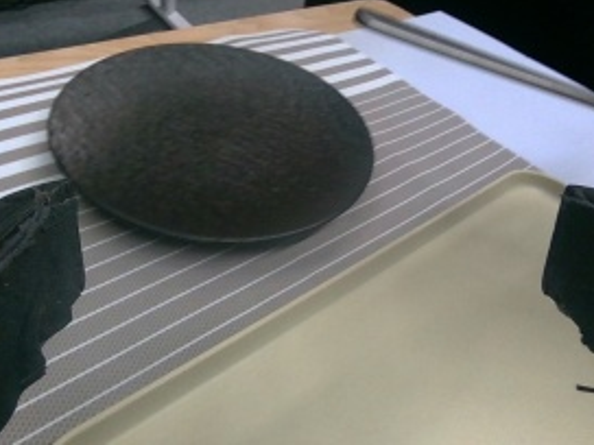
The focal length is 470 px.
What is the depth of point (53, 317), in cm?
8.0
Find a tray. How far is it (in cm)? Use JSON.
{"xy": [426, 352], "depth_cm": 23.5}
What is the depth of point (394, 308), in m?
0.25
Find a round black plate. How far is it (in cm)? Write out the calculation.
Location: (212, 145)
Edges: (51, 142), (370, 142)
Size in the image = 370 - 51 = 319 px
Physical size ~ 20.1 cm
Distance = focal length * physical size / size in the image = 470 * 20.1 / 319 = 29.6 cm
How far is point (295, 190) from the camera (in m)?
0.29
